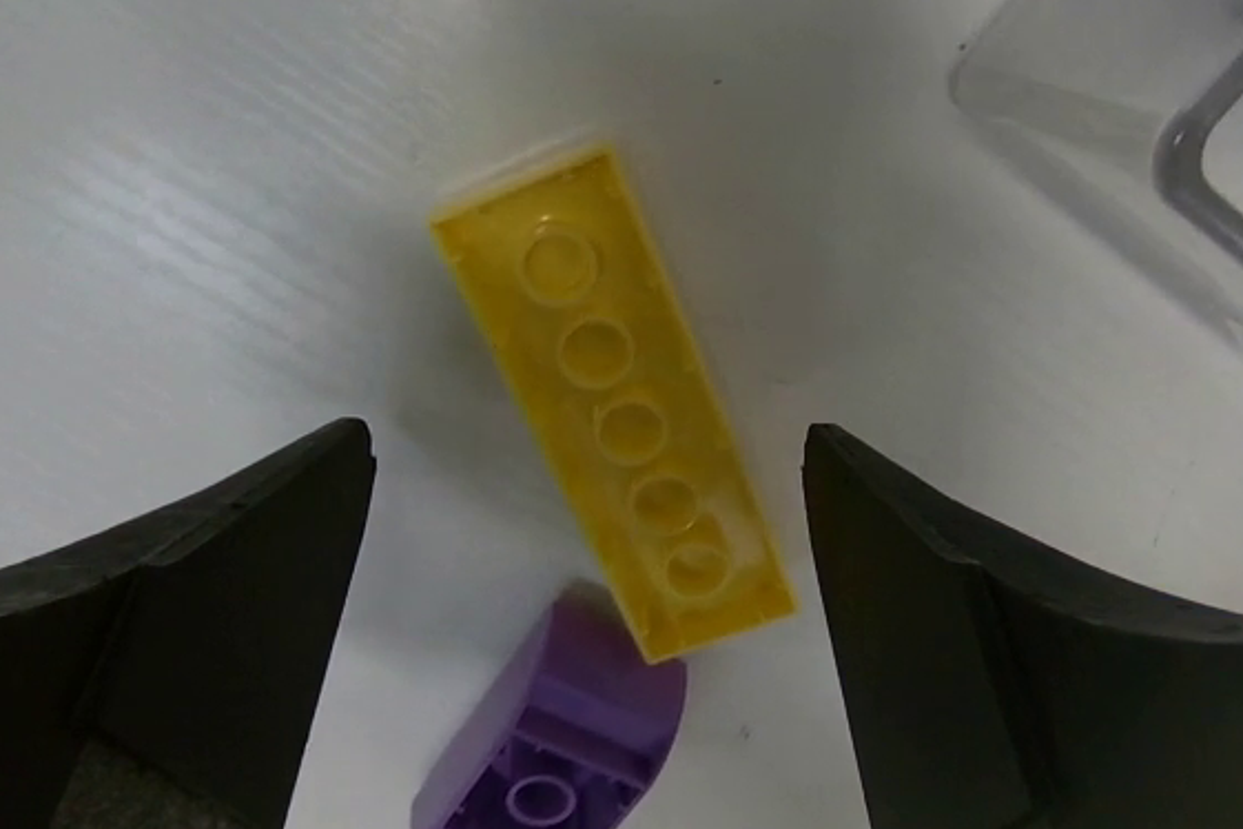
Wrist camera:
The real-world width of the long yellow brick seen at x=619, y=397 is close to 1.2 in.
The segment joining the long yellow brick seen at x=619, y=397 and the purple brick seen at x=557, y=768 has a length of 3.0 in.
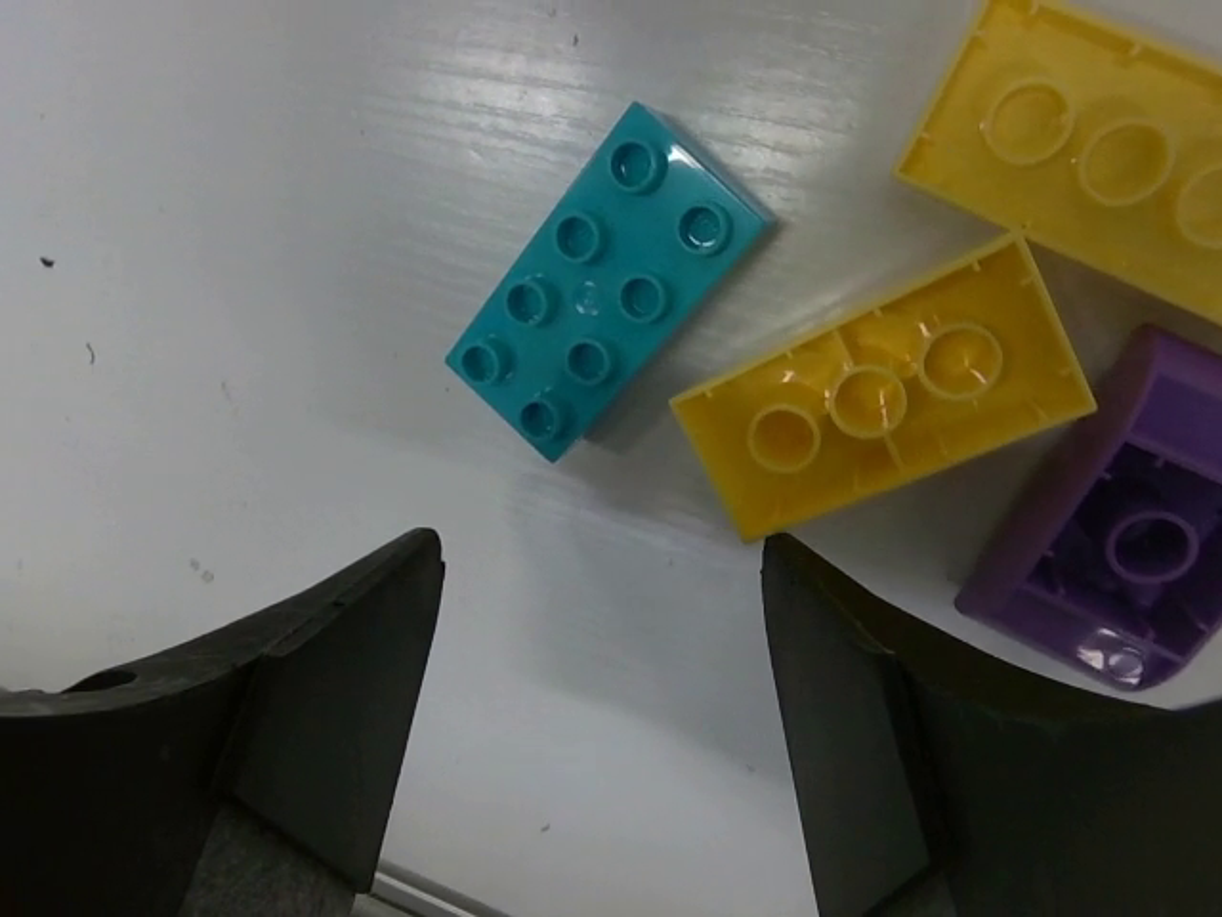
The real-world width of the loose teal brick seen at x=611, y=277 is close to 1.2 in.
The segment joining the white table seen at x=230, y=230 and the loose teal brick seen at x=611, y=277 has a length of 4.2 in.
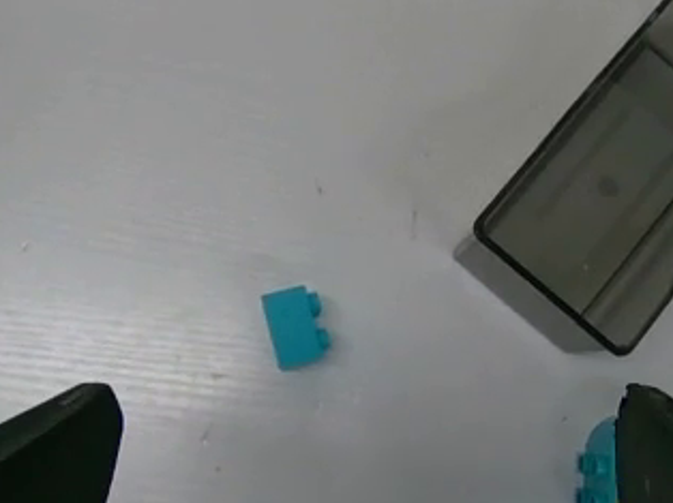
The real-world width of the small teal brick is close to 0.8 in.
The segment joining the dark grey tray seen at x=654, y=157 and the small teal brick seen at x=296, y=326 has a length of 7.6 in.
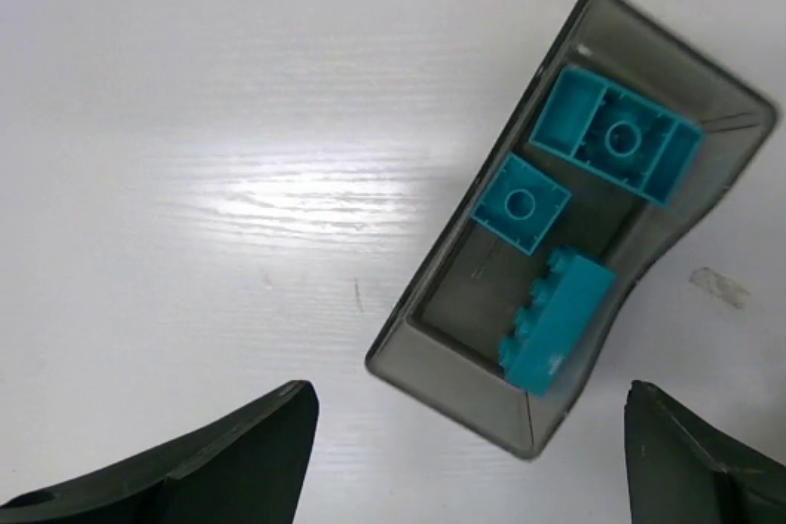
The real-world width of the dark grey tray is close to 3.1 in.
